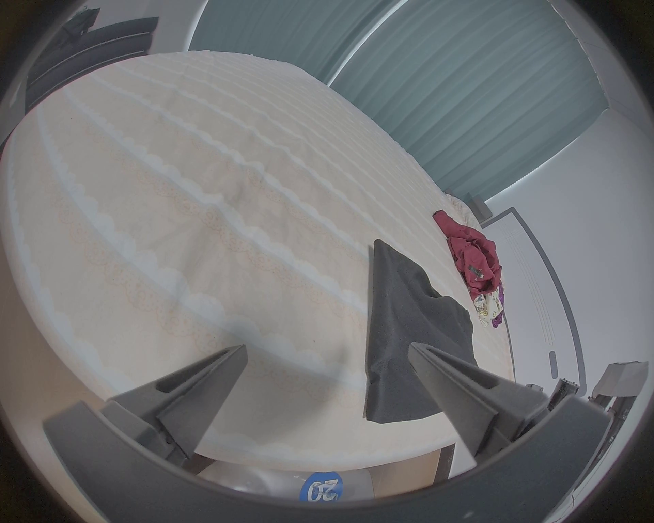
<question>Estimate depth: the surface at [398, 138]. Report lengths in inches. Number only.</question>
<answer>48</answer>
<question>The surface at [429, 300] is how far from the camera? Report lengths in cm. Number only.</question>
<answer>23</answer>
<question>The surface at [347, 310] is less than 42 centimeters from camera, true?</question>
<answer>Yes.</answer>
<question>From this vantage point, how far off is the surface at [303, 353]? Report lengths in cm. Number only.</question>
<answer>13</answer>
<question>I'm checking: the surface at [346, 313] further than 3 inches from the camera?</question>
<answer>Yes.</answer>
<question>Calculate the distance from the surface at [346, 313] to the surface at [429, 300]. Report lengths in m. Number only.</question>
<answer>0.14</answer>
